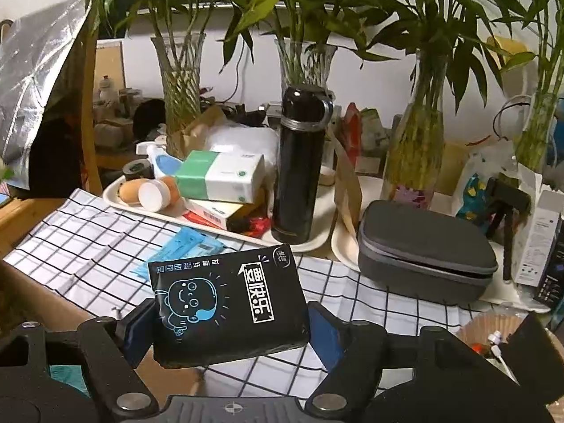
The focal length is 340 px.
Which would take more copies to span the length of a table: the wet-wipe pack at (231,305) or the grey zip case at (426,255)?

the wet-wipe pack

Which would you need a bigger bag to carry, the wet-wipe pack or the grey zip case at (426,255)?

the grey zip case

